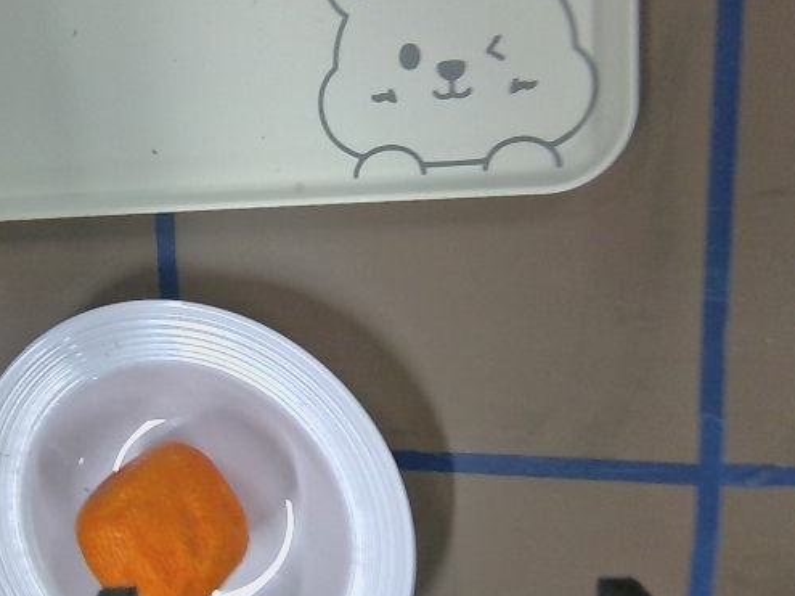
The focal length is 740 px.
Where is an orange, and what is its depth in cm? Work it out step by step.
Position in the image: (164, 526)
Edges: (98, 580), (228, 486)
Size in pixels = √((228 − 98)² + (580 − 486)²) = 160 px
Physical size ≈ 7.0 cm
Depth = focal length × physical size ÷ size in pixels = 740 × 7.0 ÷ 160 = 32.4 cm
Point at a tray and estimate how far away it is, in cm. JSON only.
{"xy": [18, 81], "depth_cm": 35.4}
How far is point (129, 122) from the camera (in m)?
0.345
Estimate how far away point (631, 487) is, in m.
0.324
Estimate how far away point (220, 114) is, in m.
0.334
